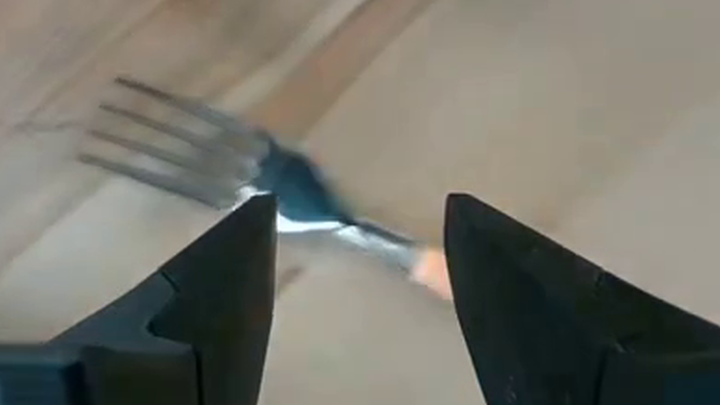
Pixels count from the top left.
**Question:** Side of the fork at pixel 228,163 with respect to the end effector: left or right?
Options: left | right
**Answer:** left

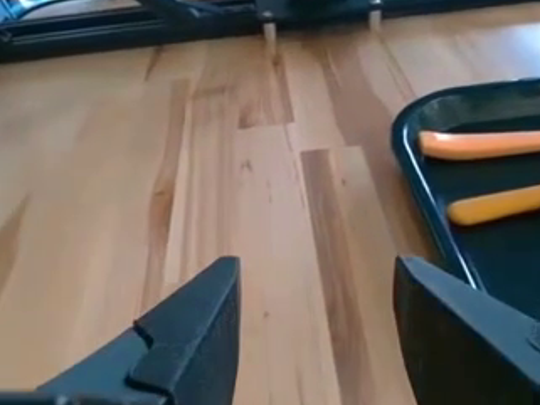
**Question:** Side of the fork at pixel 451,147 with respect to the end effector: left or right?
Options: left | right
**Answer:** right

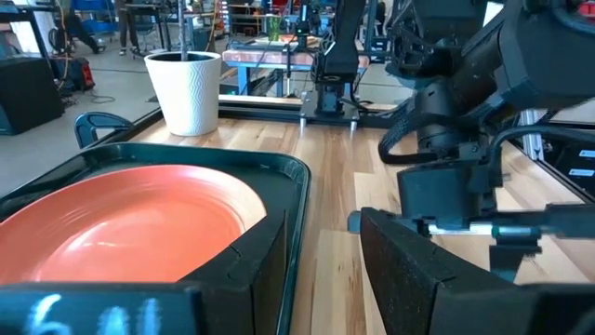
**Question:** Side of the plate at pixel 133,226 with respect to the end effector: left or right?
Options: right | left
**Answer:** left

